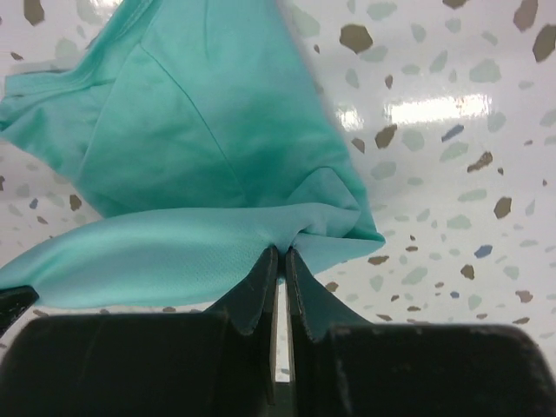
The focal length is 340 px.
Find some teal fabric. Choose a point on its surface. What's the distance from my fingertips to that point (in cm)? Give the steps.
Where the fingertips would meet: pixel (281, 255), depth ≈ 14.9 cm
Teal fabric: pixel (189, 115), depth ≈ 25.1 cm
Ahead = object depth - fingertip depth = 25.1 - 14.9 = 10.2 cm
Right of the fingertips ≈ -6.9 cm
Down from the fingertips ≈ -9.1 cm
Straight-line distance = √(ahead² + right² + down²) = √(10.2² + (-6.9)² + (-9.1)²) = 15.3 cm
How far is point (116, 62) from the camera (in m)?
0.237
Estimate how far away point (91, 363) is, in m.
0.031
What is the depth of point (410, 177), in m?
0.265
